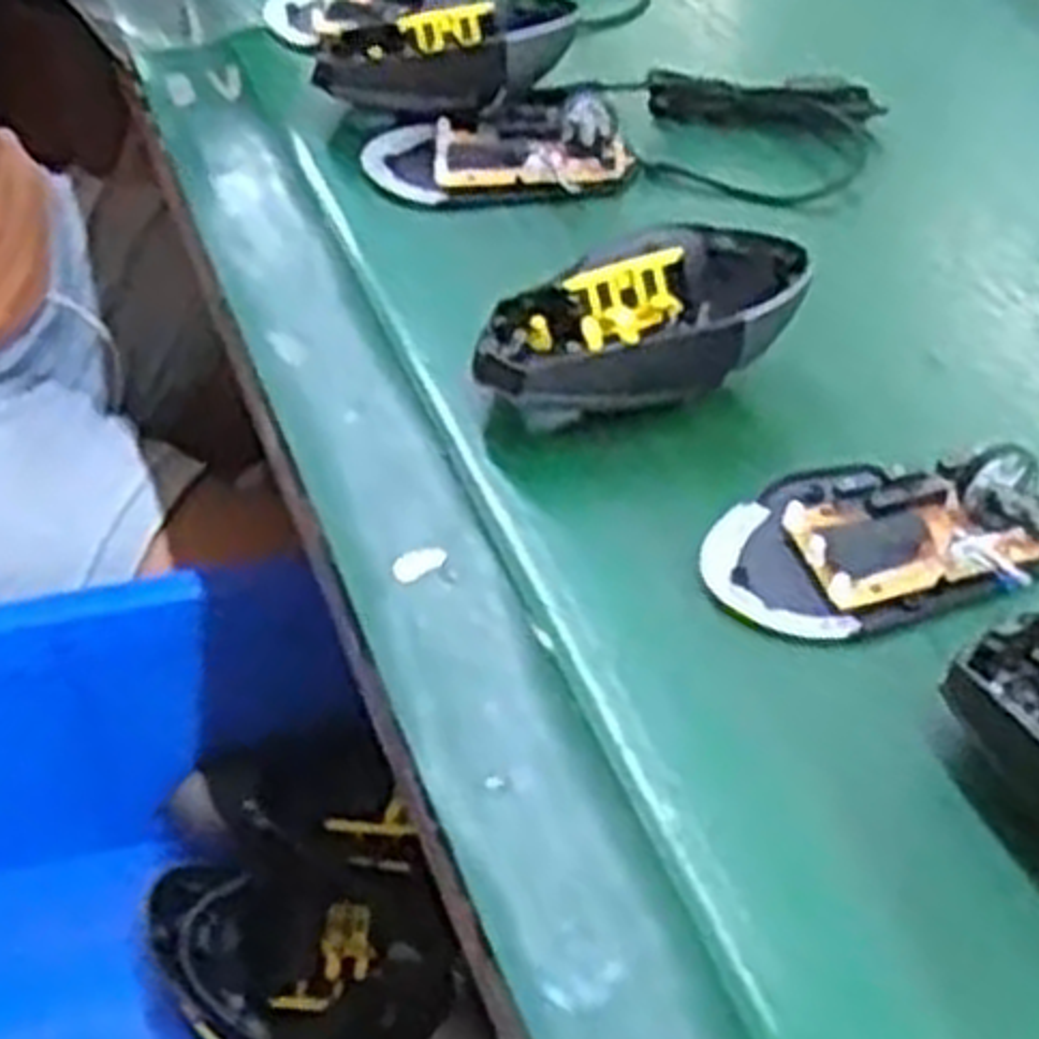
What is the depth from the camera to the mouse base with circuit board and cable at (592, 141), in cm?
70.3
